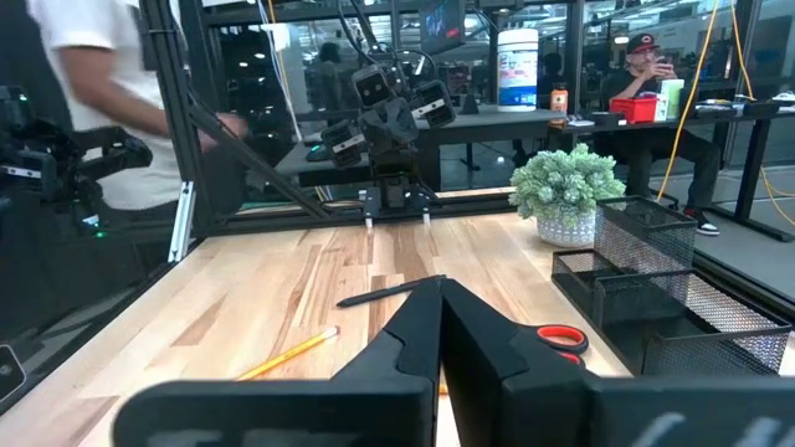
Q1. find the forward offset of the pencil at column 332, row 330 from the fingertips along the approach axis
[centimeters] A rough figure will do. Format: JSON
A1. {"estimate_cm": 26}

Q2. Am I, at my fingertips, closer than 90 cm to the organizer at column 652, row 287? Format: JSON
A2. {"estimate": true}

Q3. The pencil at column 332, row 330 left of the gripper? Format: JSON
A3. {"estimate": true}

